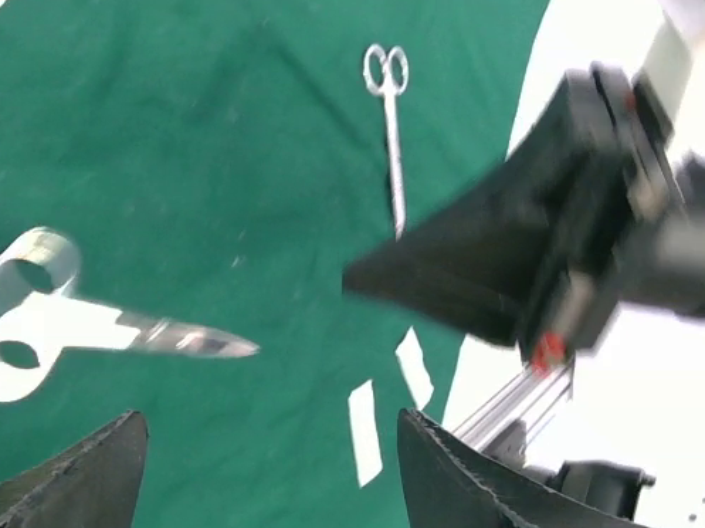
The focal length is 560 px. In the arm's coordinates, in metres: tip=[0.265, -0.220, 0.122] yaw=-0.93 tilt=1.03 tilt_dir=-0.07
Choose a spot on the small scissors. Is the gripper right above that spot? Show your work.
Small scissors: at (56, 321)
Going straight down, the gripper lands at: (74, 361)
Error right in the picture ≈ -0.007 m
Error up in the picture ≈ 0.017 m
Picture right, in the arm's axes = (cos(yaw), sin(yaw)) = (cos(-0.93), sin(-0.93)) = (0.598, -0.802)
Picture up, in the arm's axes = (-sin(yaw), cos(yaw)) = (0.802, 0.598)
Move = error right * picture right + error up * picture up = -0.007 * (0.598, -0.802) + 0.017 * (0.802, 0.598) = (0.009, 0.016) m
New position = tip + move = (0.265, -0.220) + (0.009, 0.016) = (0.274, -0.204) m
Length of the move = sqrt(0.009^2 + 0.016^2) = 0.018 m
Lined up (within 0.02 m)? 0.018 < 0.02, so yes
